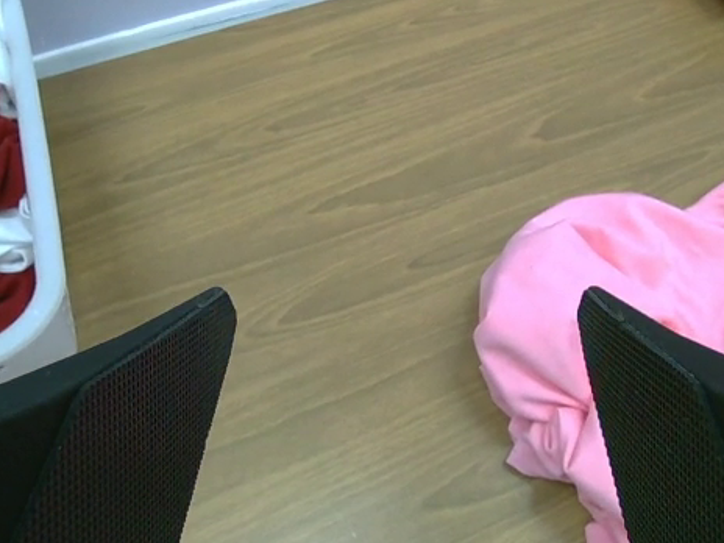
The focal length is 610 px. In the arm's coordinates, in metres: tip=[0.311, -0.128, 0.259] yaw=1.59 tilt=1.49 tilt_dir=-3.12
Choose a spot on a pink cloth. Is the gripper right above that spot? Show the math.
Pink cloth: pixel (699, 269)
Spot straight below the gripper: (417, 504)
Error right in the image ≈ 0.191 m
Error up in the image ≈ 0.143 m
Image right, in the arm's axes = (cos(yaw), sin(yaw)) = (cos(1.59), sin(1.59)) = (-0.019, 1.000)
Image up, in the arm's axes = (-sin(yaw), cos(yaw)) = (-1.000, -0.019)
Move = error right * image right + error up * image up = 0.191 * (-0.019, 1.000) + 0.143 * (-1.000, -0.019) = (-0.147, 0.188) m
Goal = tip + move = (0.311, -0.128) + (-0.147, 0.188) = (0.164, 0.060) m
Length of the move = sqrt((-0.147)^2 + 0.188^2) = 0.239 m
Lined up (within 0.02 m)? 0.239 >= 0.02, so no
